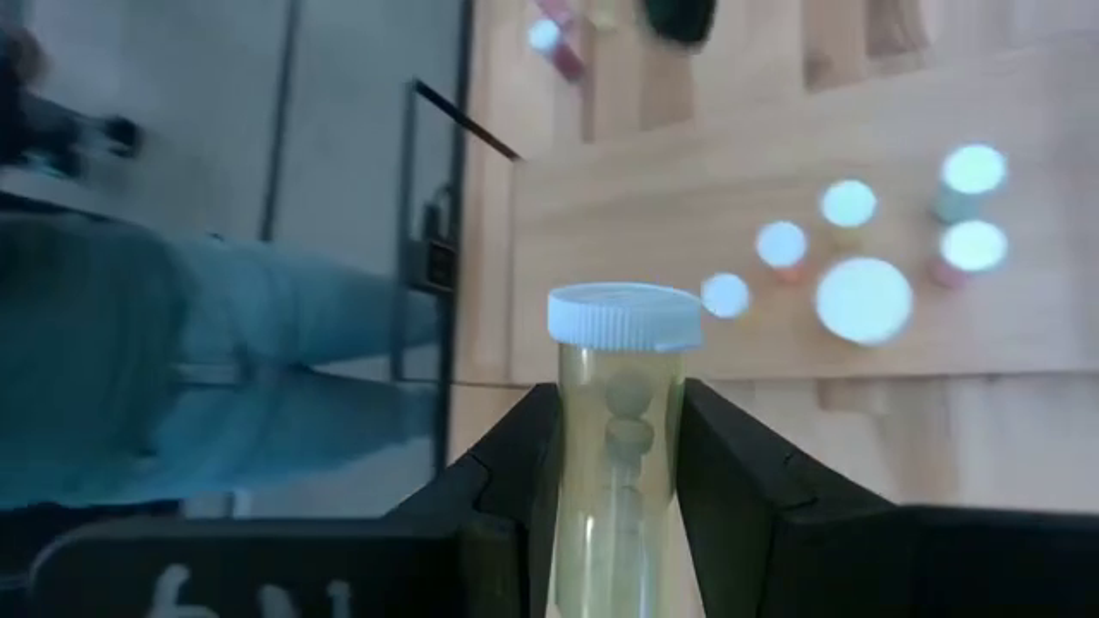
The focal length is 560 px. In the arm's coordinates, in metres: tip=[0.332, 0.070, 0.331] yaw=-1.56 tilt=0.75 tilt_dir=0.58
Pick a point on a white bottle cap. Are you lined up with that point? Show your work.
White bottle cap: at (608, 316)
Where the gripper would land if lowered straight down: (605, 406)
Gap right in the image ≈ 0.008 m
Gap up in the image ≈ 0.013 m
Image right, in the arm's axes = (cos(yaw), sin(yaw)) = (cos(-1.56), sin(-1.56)) = (0.011, -1.000)
Image up, in the arm's axes = (-sin(yaw), cos(yaw)) = (1.000, 0.011)
Move = gap right × image right + gap up × image up = 0.008 × (0.011, -1.000) + 0.013 × (1.000, 0.011) = (0.013, -0.008) m
Target = tip + move = (0.332, 0.070) + (0.013, -0.008) = (0.345, 0.062) m
Length of the move = √(0.013² + (-0.008)²) = 0.015 m
Lined up (within 0.02 m)? 0.015 < 0.02, so yes
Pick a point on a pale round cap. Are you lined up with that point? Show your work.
Pale round cap: at (864, 290)
Where the gripper would land if lowered straight down: (605, 406)
Gap right in the image ≈ 0.061 m
Gap up in the image ≈ 0.075 m
Image right, in the arm's axes = (cos(yaw), sin(yaw)) = (cos(-1.56), sin(-1.56)) = (0.011, -1.000)
Image up, in the arm's axes = (-sin(yaw), cos(yaw)) = (1.000, 0.011)
Move = gap right × image right + gap up × image up = 0.061 × (0.011, -1.000) + 0.075 × (1.000, 0.011) = (0.076, -0.060) m
Target = tip + move = (0.332, 0.070) + (0.076, -0.060) = (0.408, 0.010) m
Length of the move = √(0.076² + (-0.060)²) = 0.097 m
Lined up (within 0.02 m)? 0.097 ≥ 0.02, so no
